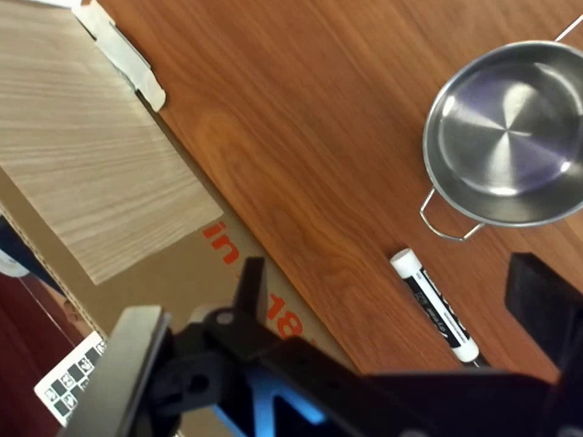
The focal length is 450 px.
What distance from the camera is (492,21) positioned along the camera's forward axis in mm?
285

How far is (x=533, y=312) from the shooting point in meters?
0.136

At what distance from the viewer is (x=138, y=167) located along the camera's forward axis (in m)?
0.353

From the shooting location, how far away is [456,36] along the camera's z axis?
0.295 meters

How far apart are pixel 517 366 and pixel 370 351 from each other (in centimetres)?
11.3

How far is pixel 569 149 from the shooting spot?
27.3cm

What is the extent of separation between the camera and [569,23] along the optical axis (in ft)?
0.886

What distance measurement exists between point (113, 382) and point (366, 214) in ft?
0.900

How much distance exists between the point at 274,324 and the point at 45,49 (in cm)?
27.9

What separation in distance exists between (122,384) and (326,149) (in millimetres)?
278

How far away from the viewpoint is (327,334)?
1.268ft

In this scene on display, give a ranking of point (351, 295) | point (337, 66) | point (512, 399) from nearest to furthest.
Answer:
1. point (512, 399)
2. point (337, 66)
3. point (351, 295)

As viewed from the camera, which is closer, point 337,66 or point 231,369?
point 231,369

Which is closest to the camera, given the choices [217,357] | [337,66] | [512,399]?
[512,399]

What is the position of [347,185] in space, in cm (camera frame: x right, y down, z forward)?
(4.3, -2.6, 34.5)

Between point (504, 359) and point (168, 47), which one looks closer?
point (504, 359)

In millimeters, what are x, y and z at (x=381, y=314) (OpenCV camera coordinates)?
(73, 78, 360)

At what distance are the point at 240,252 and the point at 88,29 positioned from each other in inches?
9.44

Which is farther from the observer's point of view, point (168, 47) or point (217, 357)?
point (168, 47)

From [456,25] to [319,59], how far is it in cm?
9.8

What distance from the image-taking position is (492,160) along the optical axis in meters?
0.296

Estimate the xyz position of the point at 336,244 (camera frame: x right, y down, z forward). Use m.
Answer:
(0.037, 0.021, 0.360)

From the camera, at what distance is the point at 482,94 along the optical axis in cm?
28.8
